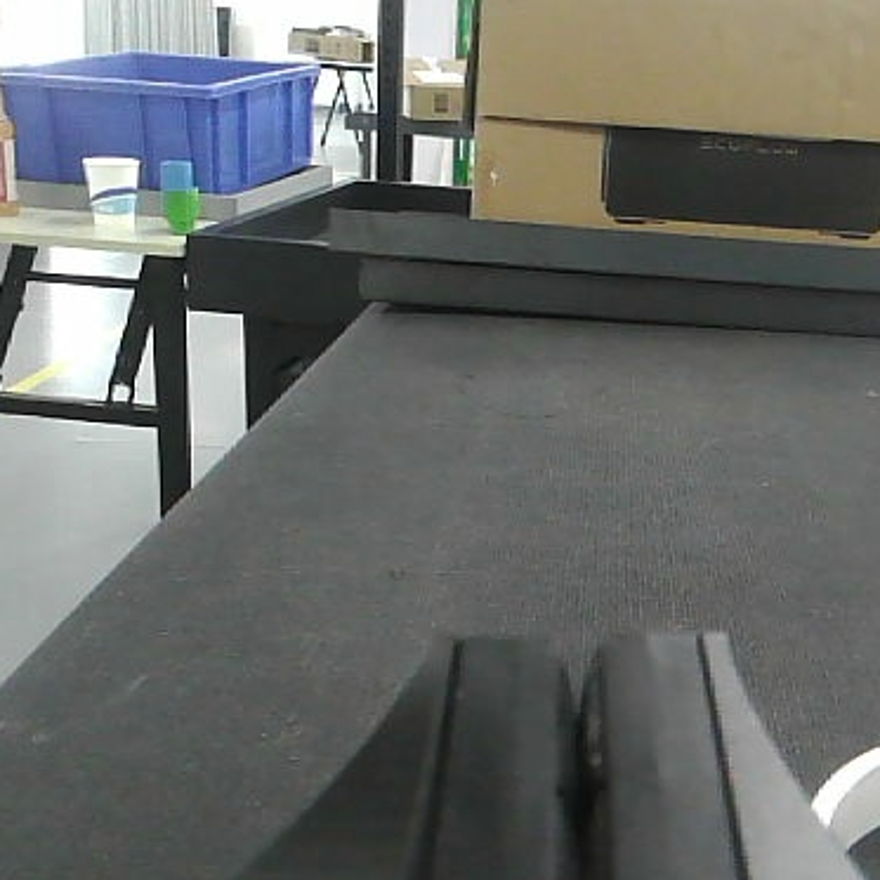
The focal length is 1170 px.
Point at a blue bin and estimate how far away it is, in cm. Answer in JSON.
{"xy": [161, 114], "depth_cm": 147.4}
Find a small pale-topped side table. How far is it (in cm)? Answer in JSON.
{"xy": [43, 225], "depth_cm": 144.0}
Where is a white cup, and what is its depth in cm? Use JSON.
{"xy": [114, 185], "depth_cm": 142.8}
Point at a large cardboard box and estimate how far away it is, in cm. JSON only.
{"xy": [760, 64], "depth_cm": 97.8}
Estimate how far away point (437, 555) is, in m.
0.54
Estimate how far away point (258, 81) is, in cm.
160.1
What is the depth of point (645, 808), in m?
0.08
